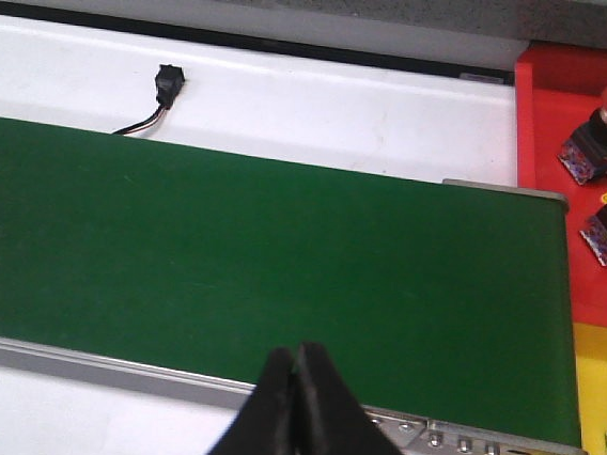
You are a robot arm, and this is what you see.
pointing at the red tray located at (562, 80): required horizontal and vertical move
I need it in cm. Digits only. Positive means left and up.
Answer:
-23, 4
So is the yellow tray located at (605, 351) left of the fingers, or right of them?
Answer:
right
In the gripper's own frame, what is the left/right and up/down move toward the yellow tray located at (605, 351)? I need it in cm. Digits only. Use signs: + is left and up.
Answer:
-20, -11
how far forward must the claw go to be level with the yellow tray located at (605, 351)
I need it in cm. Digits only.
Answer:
20
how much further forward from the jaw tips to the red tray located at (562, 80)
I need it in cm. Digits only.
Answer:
38
